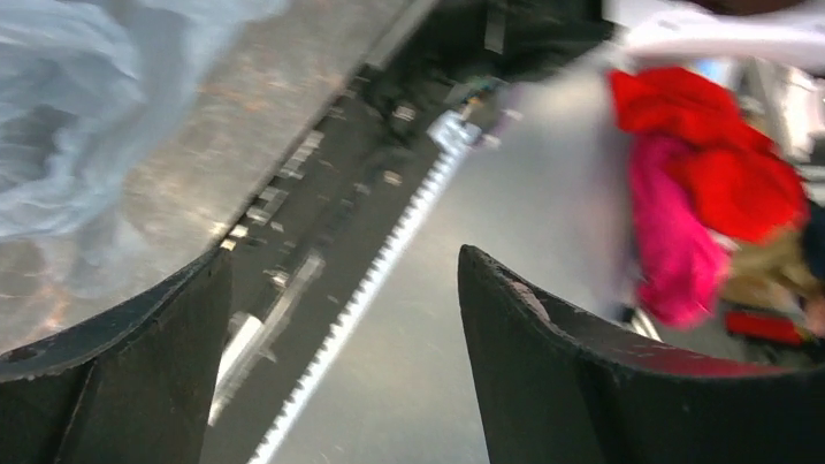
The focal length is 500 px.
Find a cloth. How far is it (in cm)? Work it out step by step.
Position in the image: (742, 184)
Opposite edges: (642, 73), (776, 227)
Size in the image = sqrt((776 - 642)**2 + (227 - 73)**2) = 204 px
Actual size ~ 26.4 cm
Depth = focal length * actual size / size in the image = 500 * 26.4 / 204 = 64.7 cm
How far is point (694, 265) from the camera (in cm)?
64.6
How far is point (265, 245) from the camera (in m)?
0.348
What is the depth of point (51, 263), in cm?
27.0
